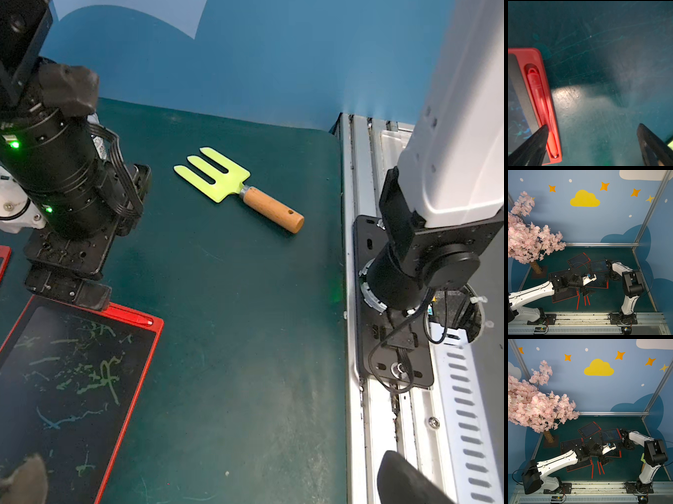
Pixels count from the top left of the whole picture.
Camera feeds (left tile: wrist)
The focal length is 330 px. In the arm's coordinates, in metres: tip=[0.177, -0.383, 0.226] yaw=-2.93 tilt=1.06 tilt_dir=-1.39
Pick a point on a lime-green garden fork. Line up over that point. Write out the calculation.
Lime-green garden fork: at (220, 181)
Where the gripper would land: (201, 490)
Gap right in the picture ~ 0.022 m
Gap up in the picture ~ 0.324 m
Picture right, in the arm's axes = (cos(yaw), sin(yaw)) = (cos(-2.93), sin(-2.93)) = (-0.978, -0.210)
Picture up, in the arm's axes = (-sin(yaw), cos(yaw)) = (0.210, -0.978)
Move = gap right * picture right + gap up * picture up = 0.022 * (-0.978, -0.210) + 0.324 * (0.210, -0.978) = (0.047, -0.321) m
Goal = tip + move = (0.177, -0.383) + (0.047, -0.321) = (0.224, -0.704) m
Distance to move = sqrt(0.047**2 + (-0.321)**2) = 0.324 m
Lined up already (within 0.02 m)? 0.324 >= 0.02, so no
